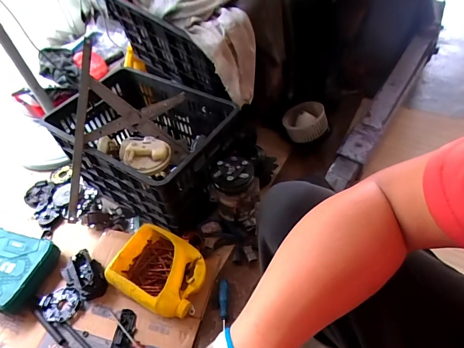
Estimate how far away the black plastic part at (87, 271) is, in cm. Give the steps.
Opposite edges: (69, 260), (104, 294)
True size ≈ 12.8 cm
Apparent size = sqrt((104 - 69)^2 + (294 - 260)^2) = 49 px
Focal length ≈ 310 px
Depth = focal length * true size / apparent size = 310 * 12.8 / 49 = 81.0 cm
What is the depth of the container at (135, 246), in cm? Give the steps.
Opposite edges: (112, 258), (191, 307)
True size ≈ 24.0 cm
Apparent size = sqrt((191 - 112)^2 + (307 - 258)^2) = 93 px
Depth = focal length * true size / apparent size = 310 * 24.0 / 93 = 80.0 cm
